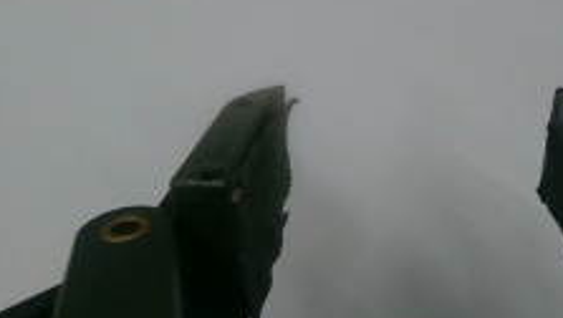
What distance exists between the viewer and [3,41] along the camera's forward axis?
0.204m

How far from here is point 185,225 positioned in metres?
0.074

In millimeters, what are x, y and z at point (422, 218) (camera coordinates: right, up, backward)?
(42, -17, -159)

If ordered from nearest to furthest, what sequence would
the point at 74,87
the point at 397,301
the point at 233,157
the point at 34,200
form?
1. the point at 233,157
2. the point at 397,301
3. the point at 34,200
4. the point at 74,87

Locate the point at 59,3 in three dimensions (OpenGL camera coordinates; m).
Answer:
(-0.082, 0.059, -0.215)

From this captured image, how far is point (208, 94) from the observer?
18.8 centimetres

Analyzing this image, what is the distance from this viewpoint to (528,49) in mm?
195

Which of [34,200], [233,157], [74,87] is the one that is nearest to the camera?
[233,157]

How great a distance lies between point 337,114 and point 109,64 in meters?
0.081

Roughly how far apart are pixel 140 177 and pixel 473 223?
0.325 ft

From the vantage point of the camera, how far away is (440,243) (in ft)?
0.508

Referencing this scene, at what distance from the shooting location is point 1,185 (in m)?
0.171

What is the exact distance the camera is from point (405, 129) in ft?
0.581

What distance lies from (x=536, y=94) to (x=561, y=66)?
2.0 cm

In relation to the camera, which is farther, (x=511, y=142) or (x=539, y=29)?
(x=539, y=29)

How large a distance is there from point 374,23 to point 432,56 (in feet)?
0.087

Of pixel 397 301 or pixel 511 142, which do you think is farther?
pixel 511 142

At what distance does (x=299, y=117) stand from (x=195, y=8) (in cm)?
6.6

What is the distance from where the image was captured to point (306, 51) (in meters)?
0.197

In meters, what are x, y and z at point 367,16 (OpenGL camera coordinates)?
(0.033, 0.055, -0.207)

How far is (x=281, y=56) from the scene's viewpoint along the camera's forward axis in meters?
0.197

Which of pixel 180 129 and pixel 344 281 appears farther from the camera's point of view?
pixel 180 129

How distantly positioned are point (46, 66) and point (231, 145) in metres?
0.141
